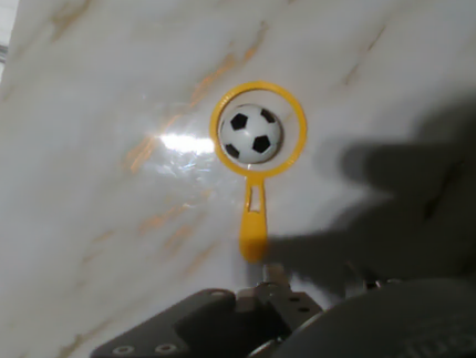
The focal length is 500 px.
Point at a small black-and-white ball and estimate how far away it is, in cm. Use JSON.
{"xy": [252, 132], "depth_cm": 27.8}
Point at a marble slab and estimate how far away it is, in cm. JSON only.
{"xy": [89, 91], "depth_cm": 31.9}
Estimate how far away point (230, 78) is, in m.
0.313
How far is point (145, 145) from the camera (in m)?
0.316
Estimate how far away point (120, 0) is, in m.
0.319
